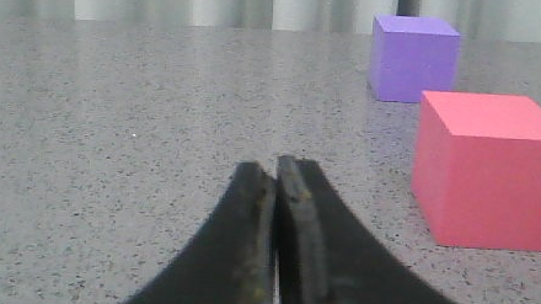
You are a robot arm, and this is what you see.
[INFO] the purple block at <416, 48> real width: 0.068 metres
[INFO] direct distance the pinkish-red block at <496, 159>–the purple block at <416, 48>: 0.205 metres
[INFO] camera range to the purple block at <416, 48>: 0.485 metres
[INFO] the pinkish-red block at <496, 159> depth value: 0.288 metres
